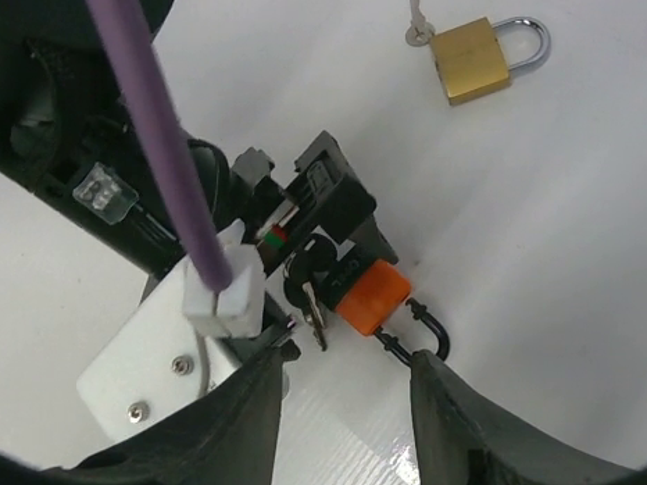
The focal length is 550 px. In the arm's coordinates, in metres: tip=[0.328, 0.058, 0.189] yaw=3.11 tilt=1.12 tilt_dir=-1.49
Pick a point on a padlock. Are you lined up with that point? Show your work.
Padlock: pixel (471, 60)
Going straight down, the gripper lands at: (418, 396)
Error right in the image ≈ 0.042 m
Error up in the image ≈ 0.205 m
Image right, in the arm's axes = (cos(yaw), sin(yaw)) = (cos(3.11), sin(3.11)) = (-1.000, 0.032)
Image up, in the arm's axes = (-sin(yaw), cos(yaw)) = (-0.032, -1.000)
Move = error right × image right + error up × image up = 0.042 × (-1.000, 0.032) + 0.205 × (-0.032, -1.000) = (-0.049, -0.204) m
New position = tip + move = (0.328, 0.058) + (-0.049, -0.204) = (0.279, -0.146) m
Length of the move = √((-0.049)² + (-0.204)²) = 0.210 m
Lined up (within 0.02 m)? 0.210 ≥ 0.02, so no
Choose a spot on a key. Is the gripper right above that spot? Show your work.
Key: pixel (421, 31)
Going straight down, the gripper lands at: (418, 396)
Error right in the image ≈ 0.010 m
Error up in the image ≈ 0.243 m
Image right, in the arm's axes = (cos(yaw), sin(yaw)) = (cos(3.11), sin(3.11)) = (-1.000, 0.032)
Image up, in the arm's axes = (-sin(yaw), cos(yaw)) = (-0.032, -1.000)
Move = error right × image right + error up × image up = 0.010 × (-1.000, 0.032) + 0.243 × (-0.032, -1.000) = (-0.018, -0.243) m
New position = tip + move = (0.328, 0.058) + (-0.018, -0.243) = (0.310, -0.185) m
Length of the move = √((-0.018)² + (-0.243)²) = 0.244 m
Lined up (within 0.02 m)? 0.244 ≥ 0.02, so no
